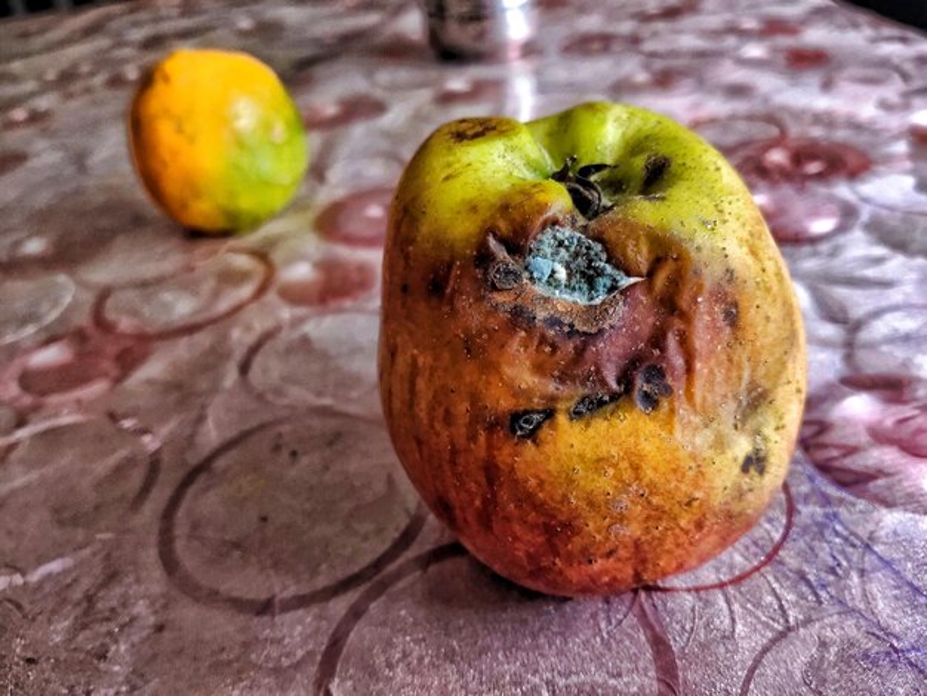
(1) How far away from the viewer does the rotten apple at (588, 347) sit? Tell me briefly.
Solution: Depth: 22.7 cm.
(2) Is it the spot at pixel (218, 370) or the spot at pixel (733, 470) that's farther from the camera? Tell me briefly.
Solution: The spot at pixel (218, 370) is more distant.
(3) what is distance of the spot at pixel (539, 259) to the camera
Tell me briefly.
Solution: It's roughly 23.0 cm from the lens.
